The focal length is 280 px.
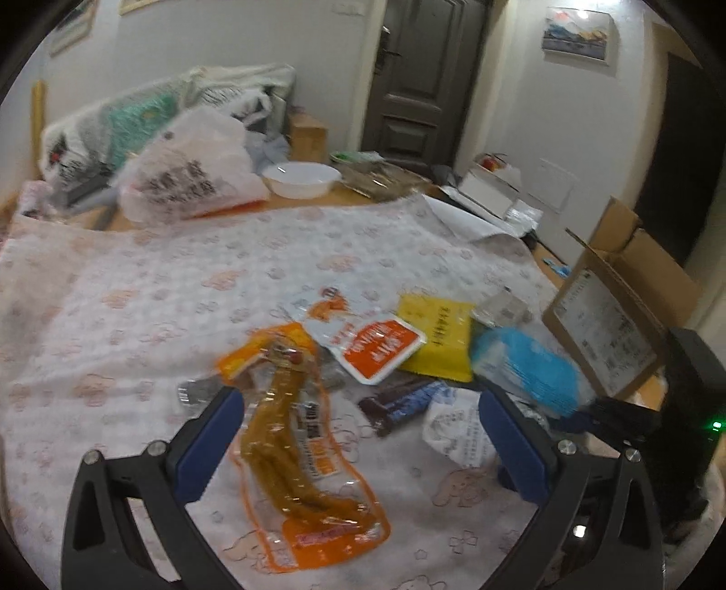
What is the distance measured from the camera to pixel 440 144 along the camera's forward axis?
1901 millimetres

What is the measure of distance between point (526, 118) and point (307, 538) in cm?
225.0

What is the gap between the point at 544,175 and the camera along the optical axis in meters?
1.384

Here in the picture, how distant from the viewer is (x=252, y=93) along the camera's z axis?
1.000 meters

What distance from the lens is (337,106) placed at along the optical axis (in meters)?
1.344

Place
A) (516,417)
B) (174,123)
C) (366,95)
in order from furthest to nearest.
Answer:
(366,95)
(174,123)
(516,417)

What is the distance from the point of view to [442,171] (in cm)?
56.3

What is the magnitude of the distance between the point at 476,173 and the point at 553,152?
1.527 m

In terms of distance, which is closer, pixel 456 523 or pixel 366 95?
pixel 456 523

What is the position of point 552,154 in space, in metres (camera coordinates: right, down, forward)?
(1.218, -0.972, 1.266)

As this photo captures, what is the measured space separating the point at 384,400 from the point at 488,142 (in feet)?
7.427

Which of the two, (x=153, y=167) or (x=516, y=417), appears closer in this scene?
(x=516, y=417)

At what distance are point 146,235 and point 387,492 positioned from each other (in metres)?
0.424

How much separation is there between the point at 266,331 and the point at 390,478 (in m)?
0.139

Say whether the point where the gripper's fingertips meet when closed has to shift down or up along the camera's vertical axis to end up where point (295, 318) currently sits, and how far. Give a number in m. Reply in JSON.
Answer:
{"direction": "up", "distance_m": 0.025}

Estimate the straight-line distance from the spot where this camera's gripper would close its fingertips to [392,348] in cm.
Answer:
8.7

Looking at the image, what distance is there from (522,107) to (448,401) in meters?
2.182

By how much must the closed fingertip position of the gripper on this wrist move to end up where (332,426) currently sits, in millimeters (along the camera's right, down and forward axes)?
(-20, 47, 47)

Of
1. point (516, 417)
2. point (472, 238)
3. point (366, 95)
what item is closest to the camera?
point (516, 417)

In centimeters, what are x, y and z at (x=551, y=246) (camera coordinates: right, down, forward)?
(121.9, -39.2, 146.0)

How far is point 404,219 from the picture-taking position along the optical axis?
0.437 m

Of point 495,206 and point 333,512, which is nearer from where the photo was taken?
point 333,512

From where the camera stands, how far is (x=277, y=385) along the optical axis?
0.555ft

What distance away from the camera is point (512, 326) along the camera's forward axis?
0.851ft

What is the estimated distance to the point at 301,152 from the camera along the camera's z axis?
0.875m

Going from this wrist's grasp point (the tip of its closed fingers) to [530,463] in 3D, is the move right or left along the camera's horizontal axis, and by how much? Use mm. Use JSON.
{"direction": "right", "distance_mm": 52}

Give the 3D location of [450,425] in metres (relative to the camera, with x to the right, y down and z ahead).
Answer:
(0.054, 0.072, 0.154)
